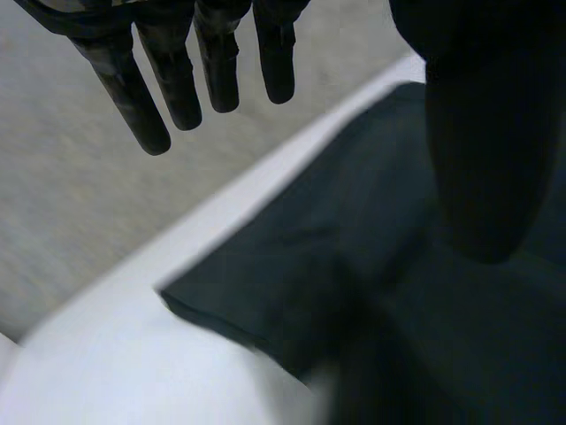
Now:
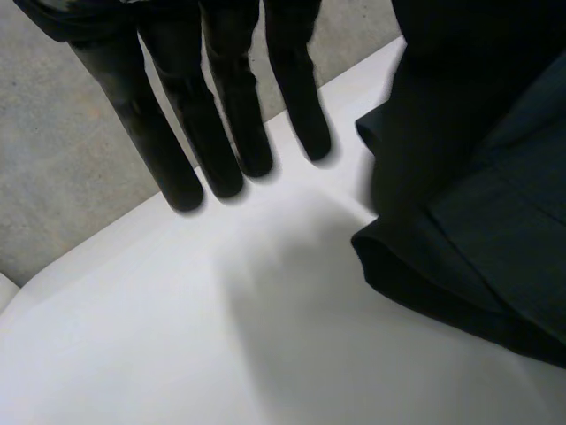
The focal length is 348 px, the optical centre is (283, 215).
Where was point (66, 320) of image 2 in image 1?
[75, 370]
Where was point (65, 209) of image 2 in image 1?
[58, 275]
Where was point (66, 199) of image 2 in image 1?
[59, 266]
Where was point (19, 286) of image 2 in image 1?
[16, 342]
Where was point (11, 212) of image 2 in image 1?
[10, 281]
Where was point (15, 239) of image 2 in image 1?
[13, 304]
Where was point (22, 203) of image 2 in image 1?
[21, 273]
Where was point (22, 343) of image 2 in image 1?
[37, 392]
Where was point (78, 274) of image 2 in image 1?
[76, 331]
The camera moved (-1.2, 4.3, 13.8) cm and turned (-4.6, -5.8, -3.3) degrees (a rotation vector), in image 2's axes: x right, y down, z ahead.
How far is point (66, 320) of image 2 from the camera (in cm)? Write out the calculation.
Same point in image 1: (75, 370)
Lens distortion: small
Corrected for the turn = (75, 370) rotated by (4.6, 5.8, 3.3) degrees = (118, 320)
Shift in x = 118 - 66 = 52 px
Pixels from centre = 118 - 283 = -165 px
Depth = (focal length * move right - pixels from centre * move ahead) / shift = (348 * (-1.2) - (-165) * 13.8) / 52 = (-417.6 - (-2277)) / 52 = 1859.4 / 52 = 35.8 cm
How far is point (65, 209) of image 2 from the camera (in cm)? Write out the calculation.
Same point in image 1: (58, 275)
Lens distortion: small
Corrected for the turn = (58, 275) rotated by (4.6, 5.8, 3.3) degrees = (105, 233)
Shift in x = 105 - 65 = 40 px
Pixels from centre = 105 - 283 = -178 px
Depth = (focal length * move right - pixels from centre * move ahead) / shift = (348 * (-1.2) - (-178) * 13.8) / 40 = (-417.6 - (-2456.4)) / 40 = 2038.8 / 40 = 51.0 cm
